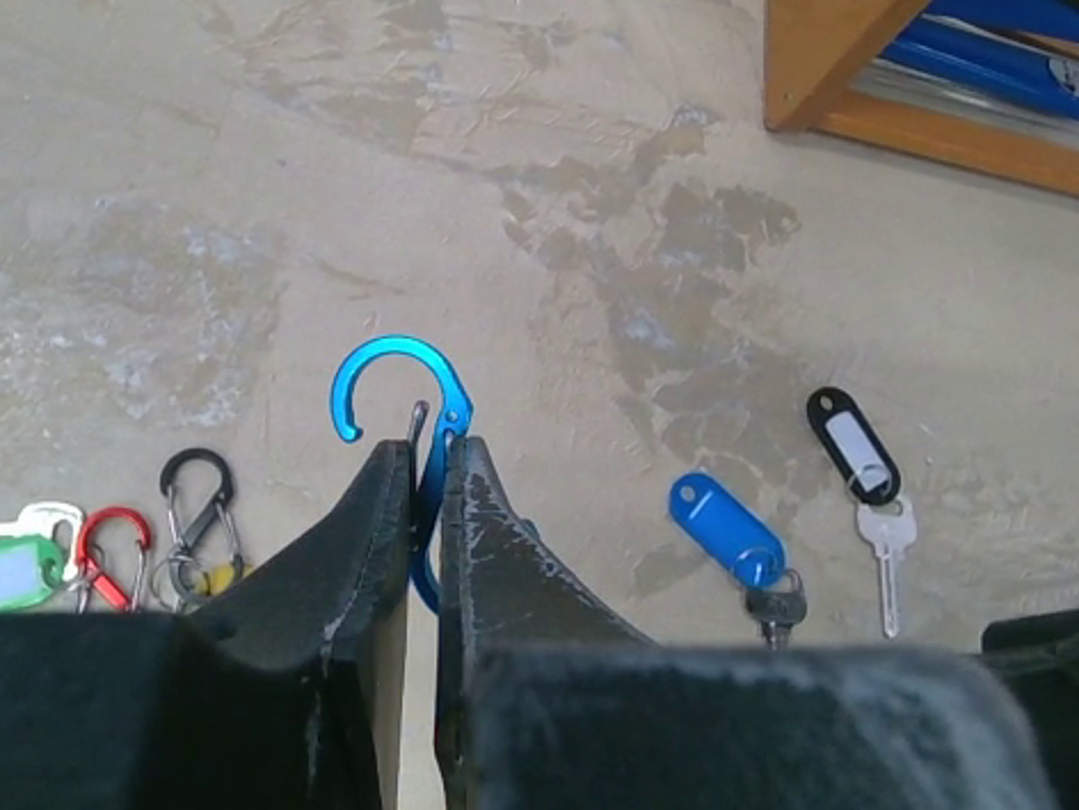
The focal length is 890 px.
Packing a shelf left to right in the order shown in the photo, does the blue carabiner hook seen at (437, 461) go in before or after the blue stapler?
(a) before
(b) after
(a) before
If this picture were projected onto a translucent screen, which side would the blue stapler be on for someone watching from behind it: left or right?
(a) right
(b) left
(b) left
Right or left: which direction should I push the red hook seen at (97, 582) to widen its gap from the photo's centre line?
(a) left
(b) right
(a) left
Suppose you tipped the photo onto its side so its top edge faced right. Which of the green tag seen at (10, 575) or the blue stapler would sit nearer the right edge?
(a) the blue stapler
(b) the green tag
(a) the blue stapler
Suppose someone at the camera is told the blue-tagged key seen at (712, 518) is leftward of the red hook seen at (97, 582). Were they told the truth?
(a) no
(b) yes
(a) no
To tow the blue carabiner hook seen at (437, 461) farther from the blue-tagged key seen at (712, 518), which way should the robot drag it, right or left?
(a) left
(b) right
(a) left
